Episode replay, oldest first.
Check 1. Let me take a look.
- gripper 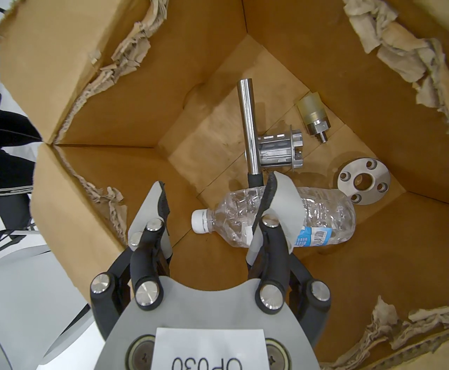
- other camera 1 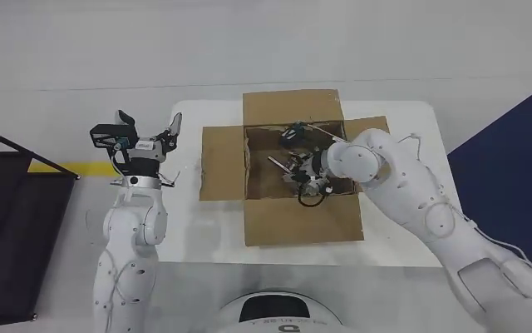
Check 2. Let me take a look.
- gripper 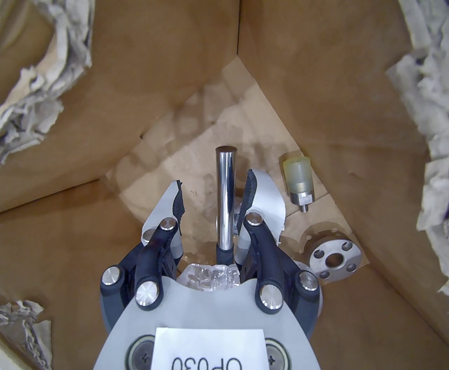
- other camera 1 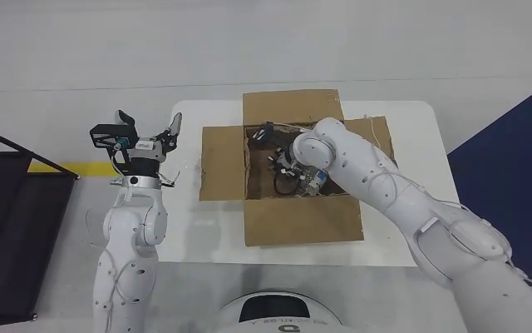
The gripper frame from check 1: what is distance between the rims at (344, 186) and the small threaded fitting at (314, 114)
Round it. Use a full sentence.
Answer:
A straight line from the rims at (344, 186) to the small threaded fitting at (314, 114) would be 10 cm long.
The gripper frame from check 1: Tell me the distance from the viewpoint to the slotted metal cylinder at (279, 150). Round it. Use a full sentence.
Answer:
The slotted metal cylinder at (279, 150) is at a depth of 20 cm.
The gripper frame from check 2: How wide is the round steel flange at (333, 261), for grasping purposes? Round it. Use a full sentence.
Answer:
From the image, the width of the round steel flange at (333, 261) is estimated at 6 cm.
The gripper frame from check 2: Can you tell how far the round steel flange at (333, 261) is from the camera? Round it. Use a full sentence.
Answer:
The camera sees the round steel flange at (333, 261) at a depth of 19 cm.
